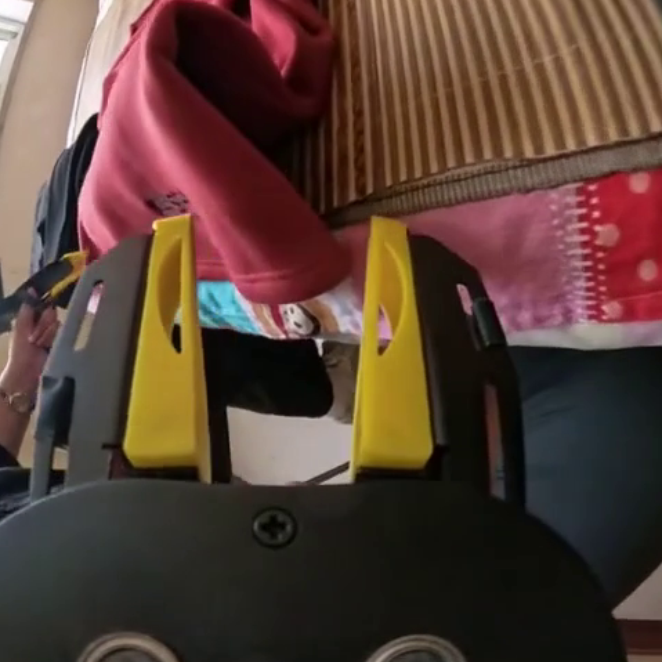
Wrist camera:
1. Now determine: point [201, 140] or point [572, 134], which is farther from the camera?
point [201, 140]
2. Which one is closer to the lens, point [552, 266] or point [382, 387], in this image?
point [382, 387]
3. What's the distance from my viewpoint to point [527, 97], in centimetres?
roughly 13 cm
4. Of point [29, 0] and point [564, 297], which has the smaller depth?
point [564, 297]
